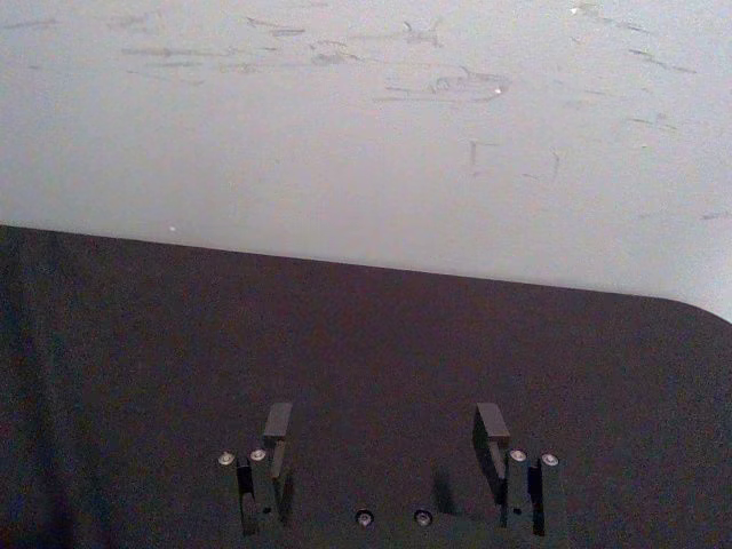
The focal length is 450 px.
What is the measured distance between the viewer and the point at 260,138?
350 mm

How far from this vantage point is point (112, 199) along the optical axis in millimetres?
395

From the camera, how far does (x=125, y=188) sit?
0.388 metres

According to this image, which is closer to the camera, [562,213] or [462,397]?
[462,397]

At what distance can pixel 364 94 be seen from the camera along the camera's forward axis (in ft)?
1.059

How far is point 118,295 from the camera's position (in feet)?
1.113

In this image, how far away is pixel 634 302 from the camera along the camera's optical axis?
37.6 centimetres

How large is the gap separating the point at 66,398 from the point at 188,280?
0.406ft

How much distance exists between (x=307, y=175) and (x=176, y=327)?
0.153m

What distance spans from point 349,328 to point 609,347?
194mm

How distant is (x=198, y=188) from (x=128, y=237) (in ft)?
0.311

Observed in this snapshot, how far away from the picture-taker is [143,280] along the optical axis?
1.167 feet

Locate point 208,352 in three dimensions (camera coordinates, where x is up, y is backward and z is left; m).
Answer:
(-0.052, -0.300, 0.103)

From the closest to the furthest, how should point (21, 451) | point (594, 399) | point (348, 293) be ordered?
point (21, 451) < point (594, 399) < point (348, 293)

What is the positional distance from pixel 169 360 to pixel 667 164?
376 mm

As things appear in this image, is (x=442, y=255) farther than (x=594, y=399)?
Yes

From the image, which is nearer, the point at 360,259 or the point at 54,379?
the point at 54,379

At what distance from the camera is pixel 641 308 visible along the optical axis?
0.371 m

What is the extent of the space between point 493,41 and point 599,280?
0.721 ft

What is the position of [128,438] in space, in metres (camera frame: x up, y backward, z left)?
(-0.090, -0.244, 0.128)

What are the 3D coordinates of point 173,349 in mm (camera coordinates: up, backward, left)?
(-50, -300, 127)

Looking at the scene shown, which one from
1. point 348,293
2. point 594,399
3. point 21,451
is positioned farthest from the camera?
point 348,293

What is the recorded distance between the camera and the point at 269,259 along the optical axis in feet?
1.283
